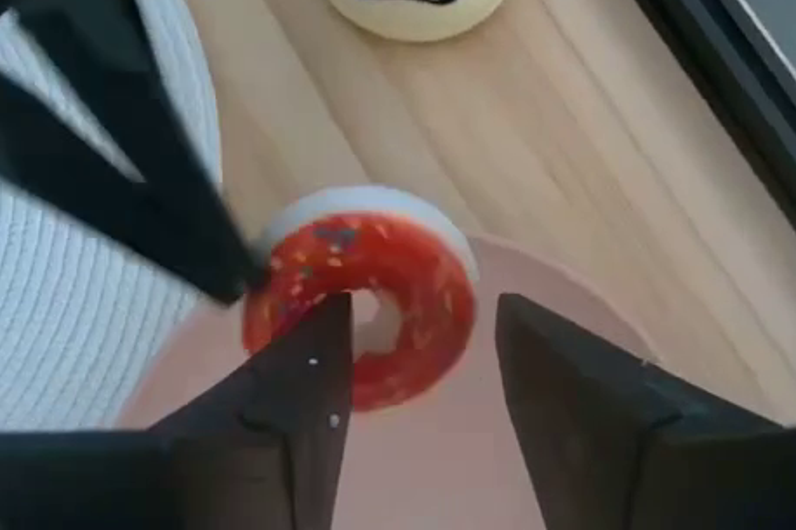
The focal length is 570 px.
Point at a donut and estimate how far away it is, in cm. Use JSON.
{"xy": [360, 237], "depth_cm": 9.8}
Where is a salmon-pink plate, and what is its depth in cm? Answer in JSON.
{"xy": [435, 475], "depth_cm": 19.6}
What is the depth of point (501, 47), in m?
0.22
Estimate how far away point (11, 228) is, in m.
0.20
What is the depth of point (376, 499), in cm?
19.4
